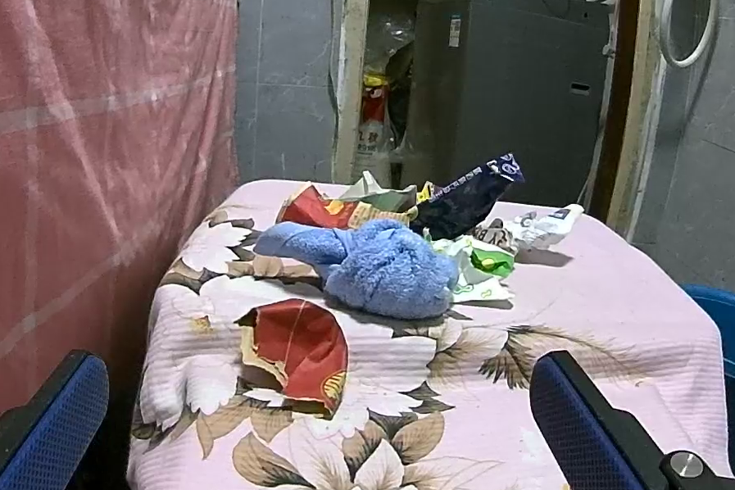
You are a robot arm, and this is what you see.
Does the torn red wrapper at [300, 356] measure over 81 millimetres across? no
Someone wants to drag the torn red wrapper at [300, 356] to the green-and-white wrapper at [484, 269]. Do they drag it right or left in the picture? right
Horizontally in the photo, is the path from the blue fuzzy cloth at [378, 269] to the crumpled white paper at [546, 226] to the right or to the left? right
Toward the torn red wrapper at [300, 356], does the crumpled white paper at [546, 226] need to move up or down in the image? down
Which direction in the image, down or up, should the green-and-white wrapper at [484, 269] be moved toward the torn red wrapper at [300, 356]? down
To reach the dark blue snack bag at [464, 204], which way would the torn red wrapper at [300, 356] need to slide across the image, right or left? right
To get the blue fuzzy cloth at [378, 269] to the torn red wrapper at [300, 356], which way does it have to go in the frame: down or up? down
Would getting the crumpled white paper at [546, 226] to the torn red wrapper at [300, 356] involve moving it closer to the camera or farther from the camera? closer
